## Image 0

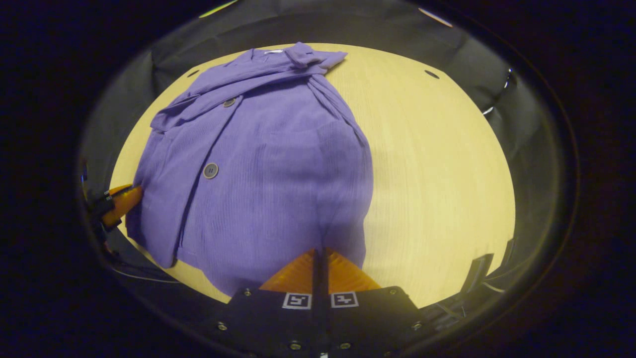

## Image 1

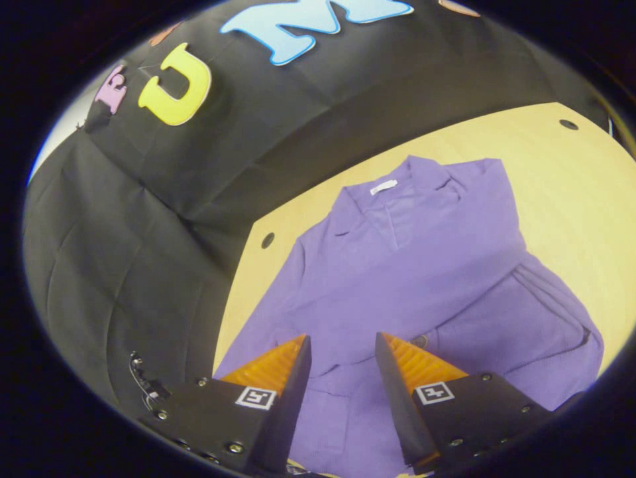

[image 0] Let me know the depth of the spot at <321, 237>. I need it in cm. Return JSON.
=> {"answer_cm": 13.8}
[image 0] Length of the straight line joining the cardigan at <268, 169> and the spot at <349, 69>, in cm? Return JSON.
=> {"answer_cm": 30.7}
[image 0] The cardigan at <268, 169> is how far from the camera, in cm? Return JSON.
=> {"answer_cm": 15.3}
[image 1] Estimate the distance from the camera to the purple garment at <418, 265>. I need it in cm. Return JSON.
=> {"answer_cm": 22.6}
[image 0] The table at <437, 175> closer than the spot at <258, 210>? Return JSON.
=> {"answer": false}
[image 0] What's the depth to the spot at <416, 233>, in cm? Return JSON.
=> {"answer_cm": 13.9}
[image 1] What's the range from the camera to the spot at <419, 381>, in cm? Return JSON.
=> {"answer_cm": 7.0}
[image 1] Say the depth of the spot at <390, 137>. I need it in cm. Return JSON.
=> {"answer_cm": 44.1}
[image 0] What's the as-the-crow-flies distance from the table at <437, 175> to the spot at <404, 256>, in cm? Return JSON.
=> {"answer_cm": 12.2}
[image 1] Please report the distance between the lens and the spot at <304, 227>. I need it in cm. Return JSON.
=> {"answer_cm": 52.4}
